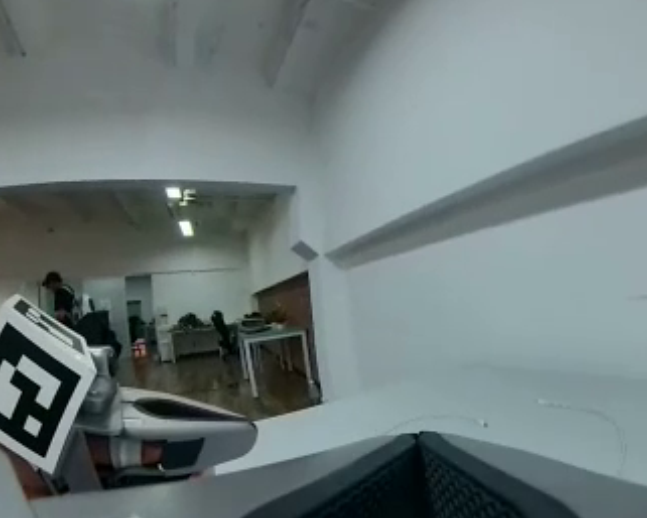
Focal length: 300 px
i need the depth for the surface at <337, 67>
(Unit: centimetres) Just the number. 272.5
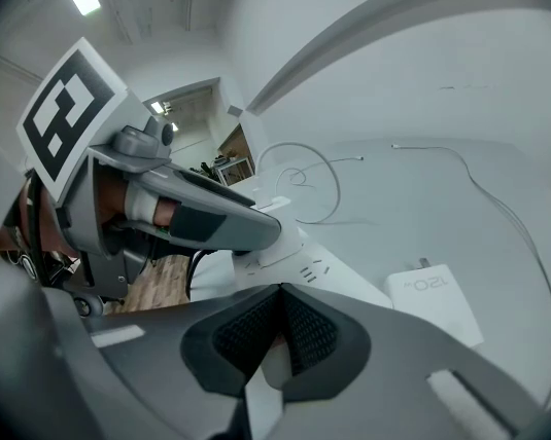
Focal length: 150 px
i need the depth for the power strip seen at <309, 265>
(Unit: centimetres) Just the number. 13.3
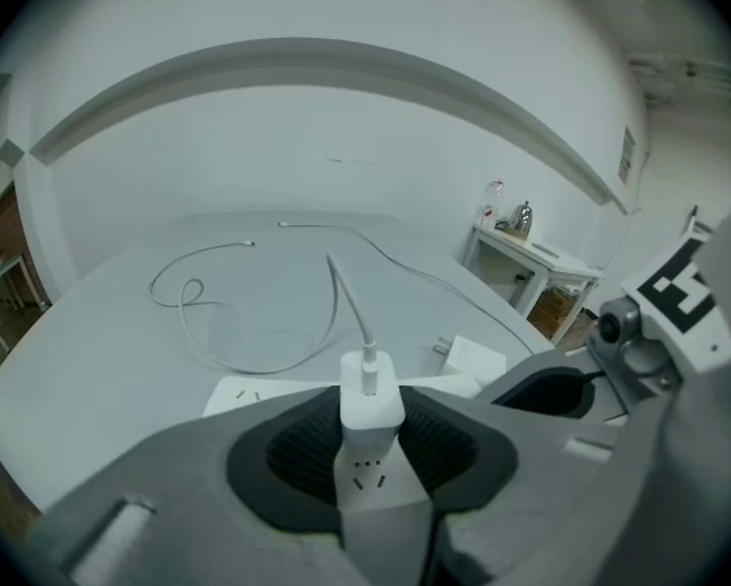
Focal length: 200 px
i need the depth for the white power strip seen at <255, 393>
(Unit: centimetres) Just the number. 13.5
